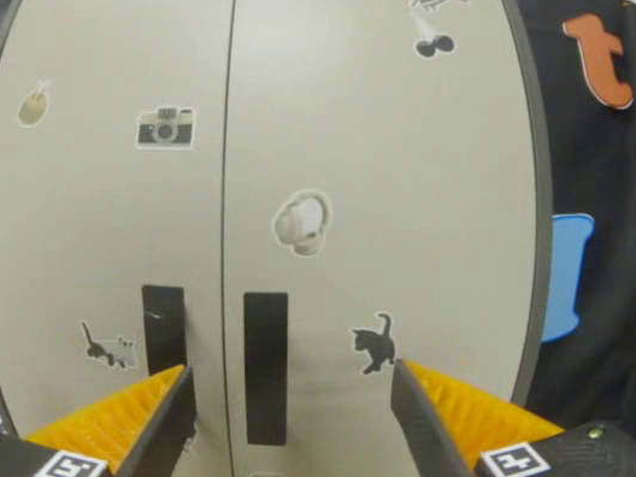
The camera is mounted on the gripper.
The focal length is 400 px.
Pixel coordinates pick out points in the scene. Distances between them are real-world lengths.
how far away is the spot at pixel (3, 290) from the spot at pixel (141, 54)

27.3 centimeters

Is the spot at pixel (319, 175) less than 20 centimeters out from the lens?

no

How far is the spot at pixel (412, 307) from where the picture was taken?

28.2 centimeters

